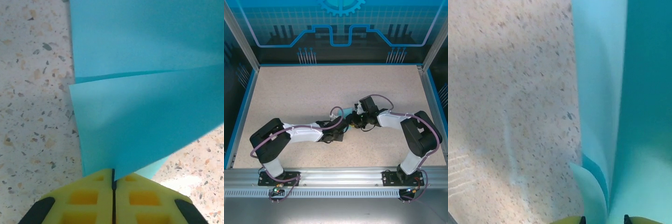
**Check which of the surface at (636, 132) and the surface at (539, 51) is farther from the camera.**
The surface at (539, 51)

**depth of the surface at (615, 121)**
12.8 centimeters

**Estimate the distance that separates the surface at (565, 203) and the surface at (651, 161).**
9.0 centimeters

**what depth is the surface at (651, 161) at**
11.5 centimeters

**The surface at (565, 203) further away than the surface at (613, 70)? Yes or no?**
Yes

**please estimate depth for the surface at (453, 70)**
32.5 centimeters

